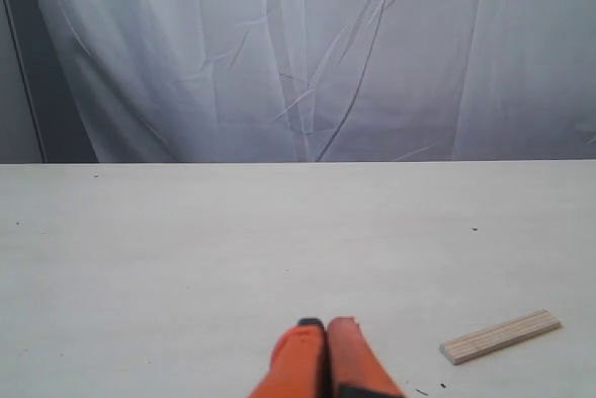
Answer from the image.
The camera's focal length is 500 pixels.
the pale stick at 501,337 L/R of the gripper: right
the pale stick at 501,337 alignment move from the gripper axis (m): 0.14 right; 0.16 down
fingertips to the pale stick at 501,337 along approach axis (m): 0.24
